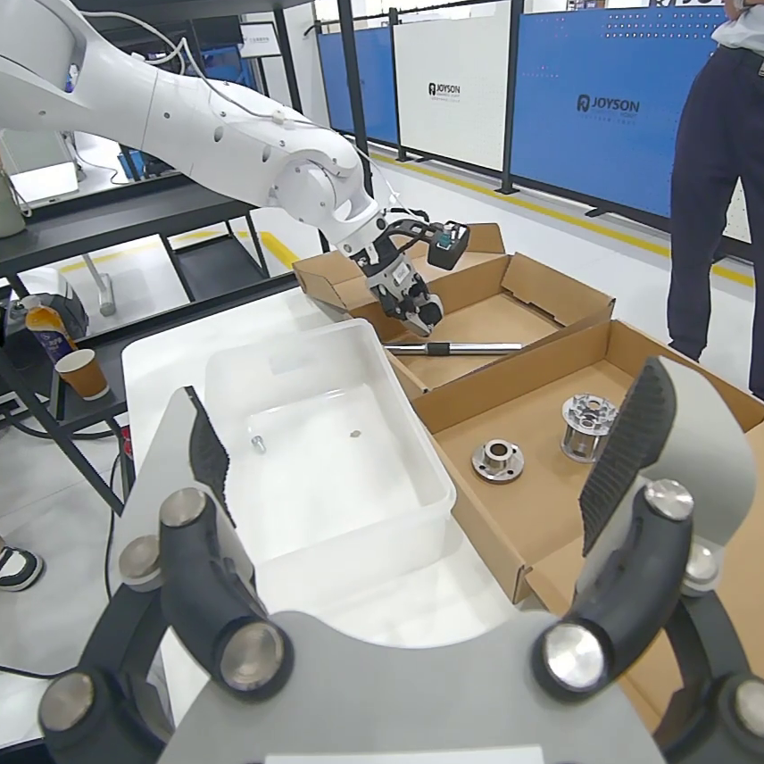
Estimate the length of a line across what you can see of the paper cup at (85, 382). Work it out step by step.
True size ≈ 11.2 cm
Endpoints: (70, 352), (94, 399)
Size in the image = √((94 − 70)² + (399 − 352)²) = 53 px
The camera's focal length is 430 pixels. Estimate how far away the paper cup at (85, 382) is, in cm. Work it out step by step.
Distance from the camera = focal length × true size / size in the image = 430 × 11.2 / 53 = 90.9 cm
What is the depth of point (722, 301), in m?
1.74
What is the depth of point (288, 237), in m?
2.47
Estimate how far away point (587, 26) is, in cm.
207.6
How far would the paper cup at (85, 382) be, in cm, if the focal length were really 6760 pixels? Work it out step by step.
Distance from the camera = focal length × true size / size in the image = 6760 × 11.2 / 53 = 1428.5 cm
